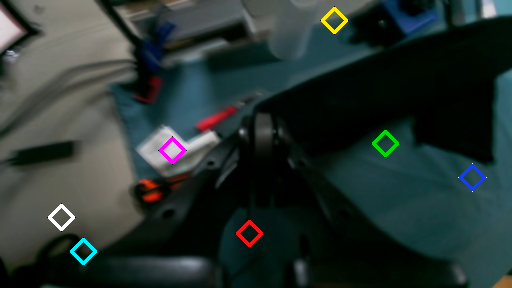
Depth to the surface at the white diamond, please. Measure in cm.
about 36.6 cm

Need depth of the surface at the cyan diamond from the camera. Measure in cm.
about 36.1 cm

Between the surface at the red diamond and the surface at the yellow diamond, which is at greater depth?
the surface at the yellow diamond

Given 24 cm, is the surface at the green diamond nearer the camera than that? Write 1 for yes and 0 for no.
0

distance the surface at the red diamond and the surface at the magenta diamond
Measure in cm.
about 20.4 cm

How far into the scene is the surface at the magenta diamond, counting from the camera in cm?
about 39.3 cm

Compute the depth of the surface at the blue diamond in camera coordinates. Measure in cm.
about 41.0 cm

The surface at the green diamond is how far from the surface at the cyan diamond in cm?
about 57.4 cm

